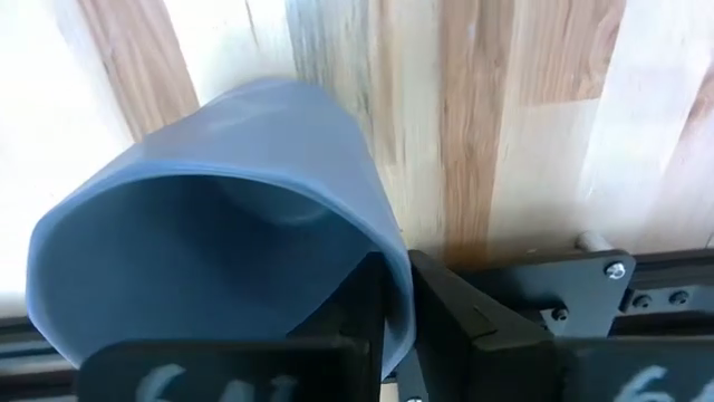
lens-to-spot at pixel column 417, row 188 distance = 0.179 m.
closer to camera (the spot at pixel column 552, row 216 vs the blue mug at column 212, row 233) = The blue mug at column 212, row 233.
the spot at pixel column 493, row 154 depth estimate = 0.172 m.
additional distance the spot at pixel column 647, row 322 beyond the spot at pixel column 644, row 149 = 0.047 m.
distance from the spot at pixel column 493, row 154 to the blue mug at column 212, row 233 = 0.132 m.
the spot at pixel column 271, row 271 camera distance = 0.158 m.
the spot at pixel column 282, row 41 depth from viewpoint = 0.142 m.
